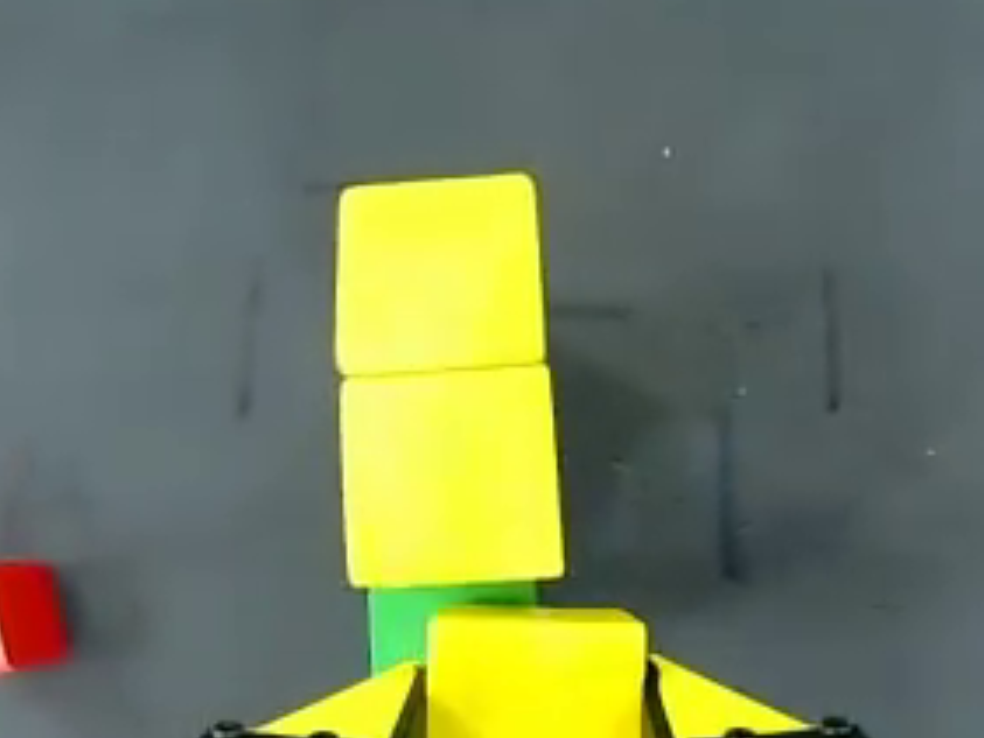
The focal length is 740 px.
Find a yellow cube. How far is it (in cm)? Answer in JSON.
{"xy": [439, 267], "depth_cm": 10.7}
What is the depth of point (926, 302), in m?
0.199
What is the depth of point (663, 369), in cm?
19.4
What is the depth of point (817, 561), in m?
0.186
